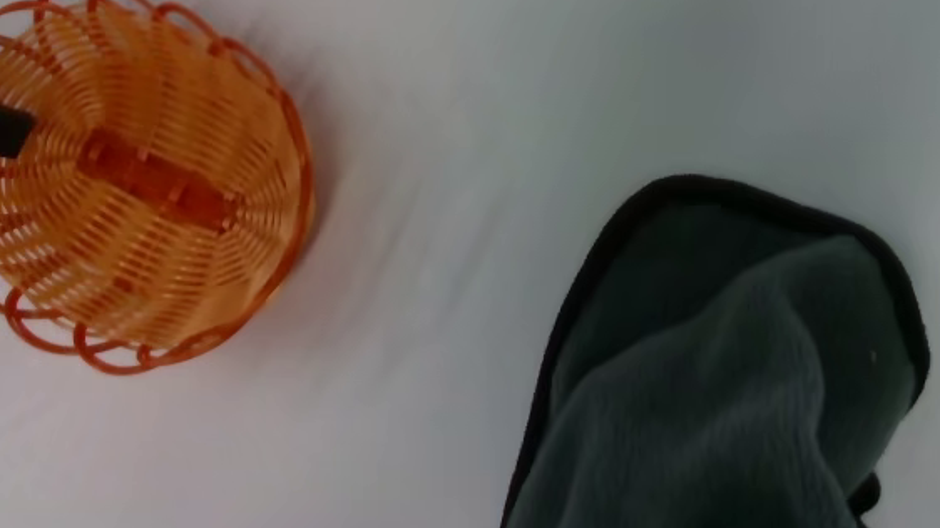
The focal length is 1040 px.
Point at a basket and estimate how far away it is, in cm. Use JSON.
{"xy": [156, 181], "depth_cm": 37.4}
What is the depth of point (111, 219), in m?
0.376
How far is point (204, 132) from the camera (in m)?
0.376
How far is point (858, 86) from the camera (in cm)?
34.6
